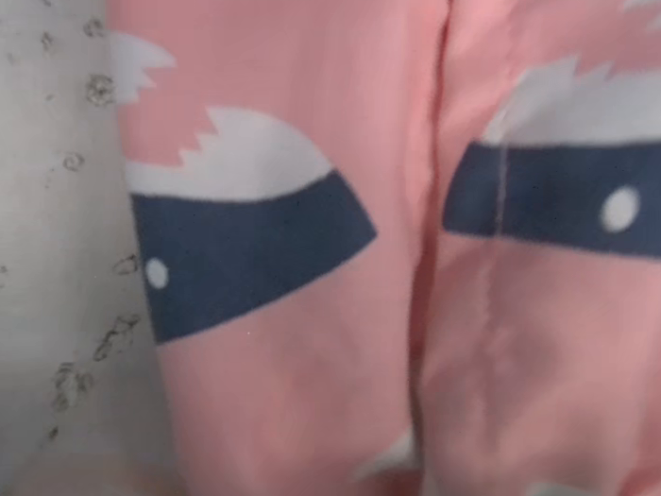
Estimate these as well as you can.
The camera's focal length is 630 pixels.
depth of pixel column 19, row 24 12.7 centimeters
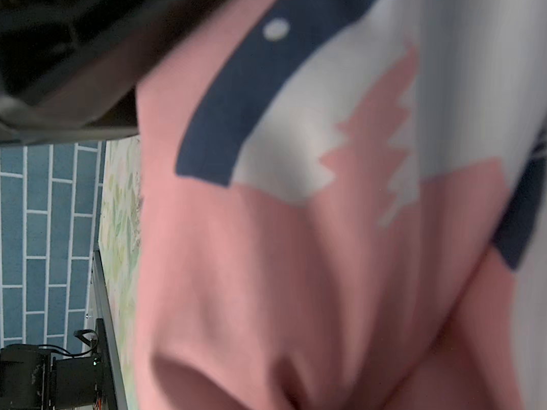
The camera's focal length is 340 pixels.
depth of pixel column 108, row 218 50.8 centimeters
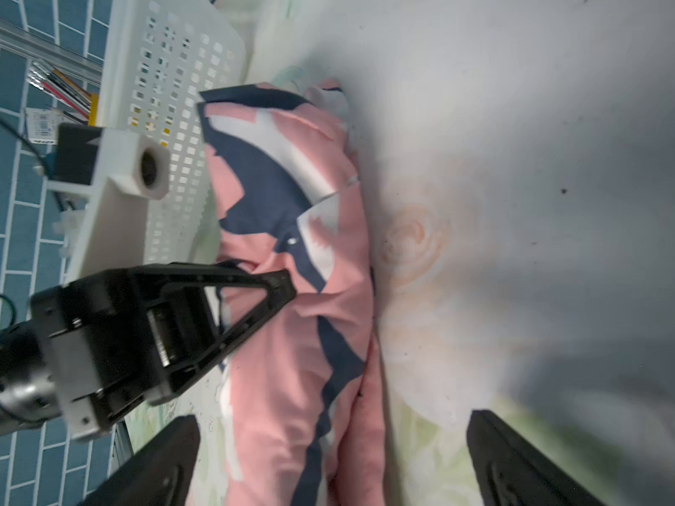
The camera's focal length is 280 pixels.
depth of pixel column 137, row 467 6.6 centimeters
